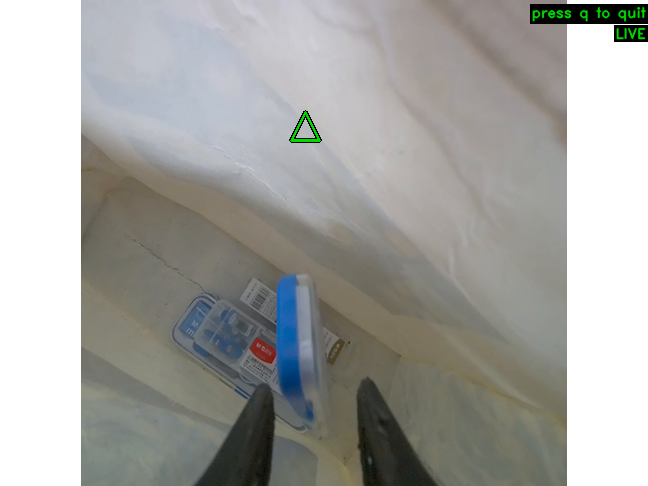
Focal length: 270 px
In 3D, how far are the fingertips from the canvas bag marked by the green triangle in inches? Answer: 4 inches
